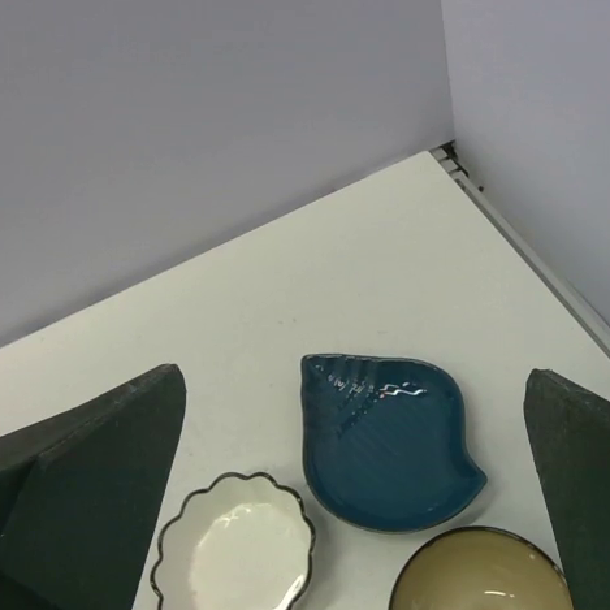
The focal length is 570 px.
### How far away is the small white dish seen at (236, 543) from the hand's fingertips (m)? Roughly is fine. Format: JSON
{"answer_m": 0.42}

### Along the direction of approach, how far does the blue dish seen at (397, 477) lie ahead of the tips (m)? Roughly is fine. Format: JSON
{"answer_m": 0.13}

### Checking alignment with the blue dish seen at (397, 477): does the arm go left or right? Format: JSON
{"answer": "right"}

